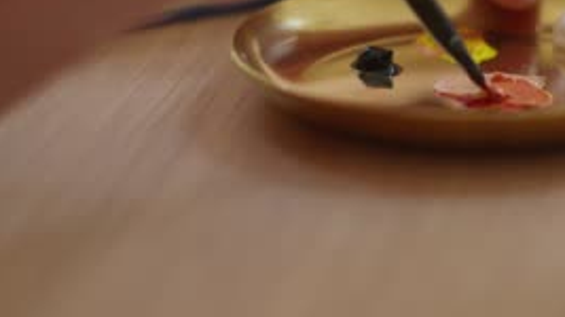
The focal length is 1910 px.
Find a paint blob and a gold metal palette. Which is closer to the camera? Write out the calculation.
Paint blob: at (500, 91), depth ≈ 45.6 cm
Gold metal palette: at (521, 45), depth ≈ 50.2 cm
Depths: 45.6 < 50.2
Closer: paint blob
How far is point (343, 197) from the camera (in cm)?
41.2
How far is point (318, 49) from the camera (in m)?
0.49
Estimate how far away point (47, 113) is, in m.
0.47
